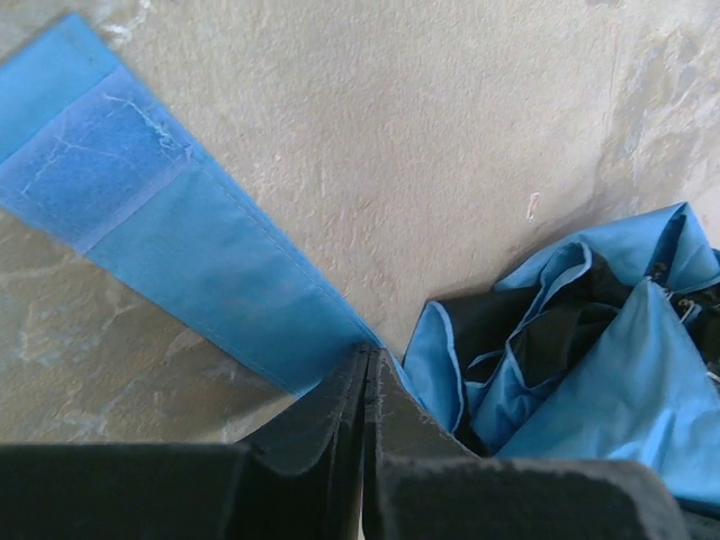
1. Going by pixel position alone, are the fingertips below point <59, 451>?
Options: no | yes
no
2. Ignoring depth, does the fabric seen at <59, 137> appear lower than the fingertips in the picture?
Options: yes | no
no
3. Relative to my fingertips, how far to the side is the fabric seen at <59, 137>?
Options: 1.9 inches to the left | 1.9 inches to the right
1.9 inches to the left
